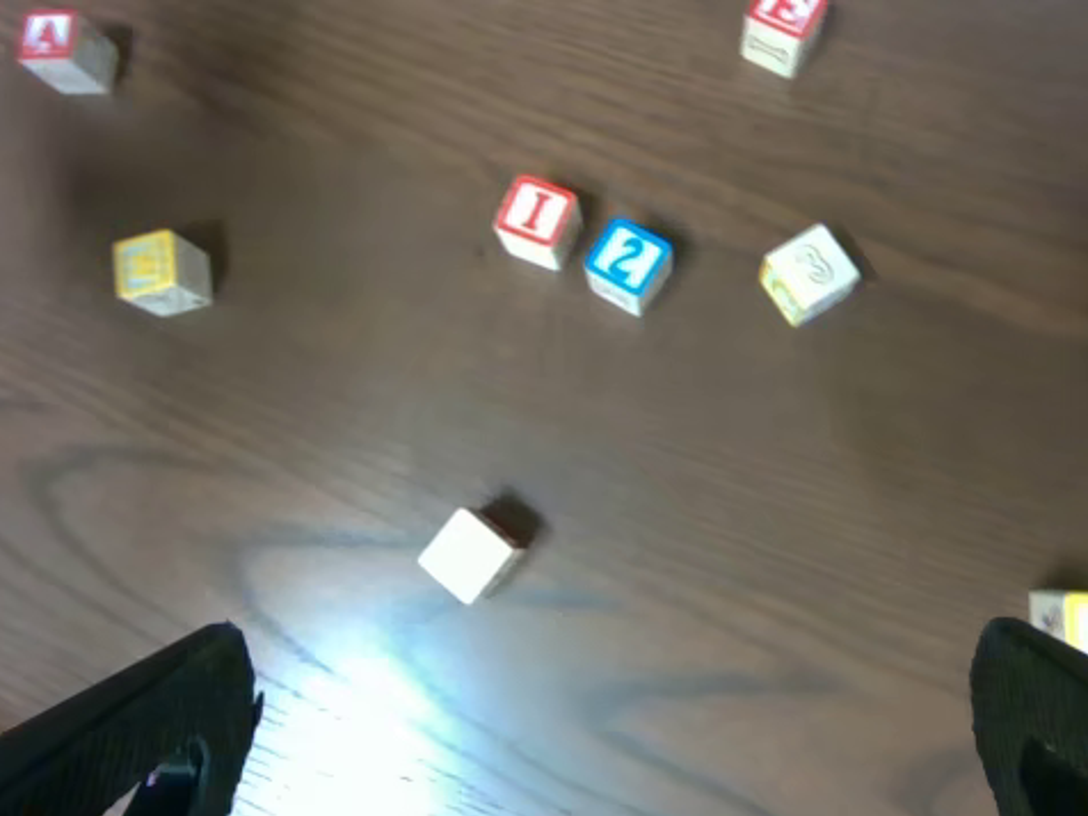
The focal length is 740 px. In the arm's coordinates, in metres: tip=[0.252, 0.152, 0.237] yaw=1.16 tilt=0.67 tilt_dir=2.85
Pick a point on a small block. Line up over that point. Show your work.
Small block: at (467, 556)
Going straight down, the gripper lands at: (655, 611)
Offset right in the picture ≈ -0.080 m
Offset up in the picture ≈ 0.023 m
Picture right, in the arm's axes = (cos(yaw), sin(yaw)) = (cos(1.16), sin(1.16)) = (0.399, 0.917)
Picture up, in the arm's axes = (-sin(yaw), cos(yaw)) = (-0.917, 0.399)
Move = offset right × picture right + offset up × picture up = -0.080 × (0.399, 0.917) + 0.023 × (-0.917, 0.399) = (-0.053, -0.064) m
Goal = tip + move = (0.252, 0.152) + (-0.053, -0.064) = (0.199, 0.088) m
Length of the move = √((-0.053)² + (-0.064)²) = 0.083 m
Lined up to begin with (within 0.02 m)? 0.083 ≥ 0.02, so no
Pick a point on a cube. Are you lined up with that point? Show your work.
Cube: at (540, 218)
Going straight down, the gripper lands at: (655, 611)
Offset right in the picture ≈ -0.050 m
Offset up in the picture ≈ 0.177 m
Picture right, in the arm's axes = (cos(yaw), sin(yaw)) = (cos(1.16), sin(1.16)) = (0.399, 0.917)
Picture up, in the arm's axes = (-sin(yaw), cos(yaw)) = (-0.917, 0.399)
Move = offset right × picture right + offset up × picture up = -0.050 × (0.399, 0.917) + 0.177 × (-0.917, 0.399) = (-0.182, 0.025) m
Goal = tip + move = (0.252, 0.152) + (-0.182, 0.025) = (0.070, 0.177) m
Length of the move = √((-0.182)² + 0.025²) = 0.184 m
Lined up (within 0.02 m)? 0.184 ≥ 0.02, so no
